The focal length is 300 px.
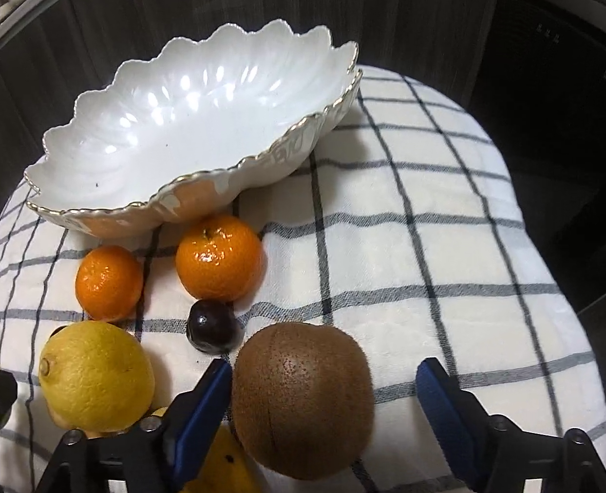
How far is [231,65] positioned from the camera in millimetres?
289

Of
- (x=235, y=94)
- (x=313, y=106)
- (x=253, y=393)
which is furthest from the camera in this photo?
(x=235, y=94)

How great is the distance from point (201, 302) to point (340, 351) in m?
0.075

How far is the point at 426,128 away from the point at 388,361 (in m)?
0.211

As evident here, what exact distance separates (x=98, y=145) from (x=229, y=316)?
24.8 cm

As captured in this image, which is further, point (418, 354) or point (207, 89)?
point (207, 89)

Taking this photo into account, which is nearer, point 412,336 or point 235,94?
point 412,336

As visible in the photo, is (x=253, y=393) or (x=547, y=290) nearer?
(x=253, y=393)

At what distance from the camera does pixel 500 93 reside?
1.682 feet

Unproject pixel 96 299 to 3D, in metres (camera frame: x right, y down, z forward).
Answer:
(-0.117, 0.026, 0.138)

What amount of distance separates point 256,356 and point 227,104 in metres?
0.265

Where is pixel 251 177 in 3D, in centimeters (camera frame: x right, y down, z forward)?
(-2.7, -3.6, 15.1)

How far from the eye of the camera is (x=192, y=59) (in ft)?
0.930

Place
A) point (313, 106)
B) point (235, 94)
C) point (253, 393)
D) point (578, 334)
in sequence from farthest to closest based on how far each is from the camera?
point (235, 94)
point (313, 106)
point (578, 334)
point (253, 393)

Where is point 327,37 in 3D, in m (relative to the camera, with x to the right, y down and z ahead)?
(0.018, -0.194, 0.228)

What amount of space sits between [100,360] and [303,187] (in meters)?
0.163

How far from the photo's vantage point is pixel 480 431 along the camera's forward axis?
0.058 m

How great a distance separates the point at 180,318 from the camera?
0.524 feet

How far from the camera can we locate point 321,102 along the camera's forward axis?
0.718 feet

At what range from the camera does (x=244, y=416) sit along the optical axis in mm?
94

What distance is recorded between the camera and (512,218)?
0.602ft

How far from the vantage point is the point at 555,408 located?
107 millimetres

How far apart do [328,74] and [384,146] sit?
0.077 m
